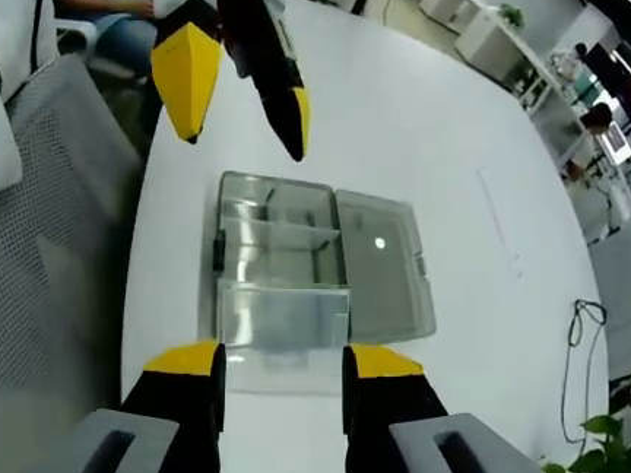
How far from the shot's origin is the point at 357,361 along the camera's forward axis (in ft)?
0.32

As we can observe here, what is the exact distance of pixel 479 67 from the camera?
3.09 m

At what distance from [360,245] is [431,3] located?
484.5cm

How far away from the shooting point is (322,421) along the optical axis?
26.0 centimetres

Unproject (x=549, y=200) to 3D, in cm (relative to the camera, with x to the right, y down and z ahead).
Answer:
(67.2, -8.1, 69.0)

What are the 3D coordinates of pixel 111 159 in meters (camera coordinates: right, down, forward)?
(-0.195, -0.071, 0.244)

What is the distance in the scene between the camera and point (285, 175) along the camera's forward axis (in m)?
0.36

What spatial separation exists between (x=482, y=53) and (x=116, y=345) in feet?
13.72

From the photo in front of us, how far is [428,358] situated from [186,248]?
298mm

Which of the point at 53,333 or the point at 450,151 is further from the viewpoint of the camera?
the point at 450,151

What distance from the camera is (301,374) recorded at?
0.27 m

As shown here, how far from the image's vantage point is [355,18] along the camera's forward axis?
669 mm

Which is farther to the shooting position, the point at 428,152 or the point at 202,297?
the point at 428,152

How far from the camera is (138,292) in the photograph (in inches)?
9.52

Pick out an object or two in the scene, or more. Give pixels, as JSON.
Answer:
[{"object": "flat clear divider", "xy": [284, 321]}]

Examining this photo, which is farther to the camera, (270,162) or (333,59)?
(333,59)

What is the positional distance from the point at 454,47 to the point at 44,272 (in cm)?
446.5

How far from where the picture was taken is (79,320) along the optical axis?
194 mm
